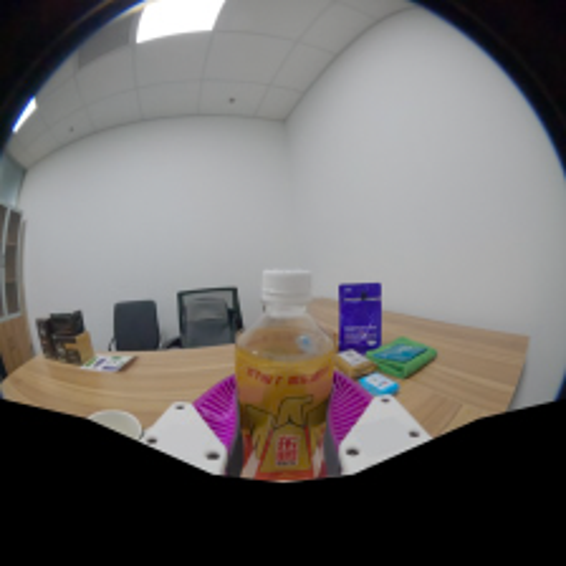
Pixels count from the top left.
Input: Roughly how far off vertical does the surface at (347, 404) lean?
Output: 80 deg.
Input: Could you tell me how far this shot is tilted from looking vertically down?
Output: 87 deg.
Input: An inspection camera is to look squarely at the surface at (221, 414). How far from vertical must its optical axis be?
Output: 12 deg.
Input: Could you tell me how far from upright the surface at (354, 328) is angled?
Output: 12 deg.
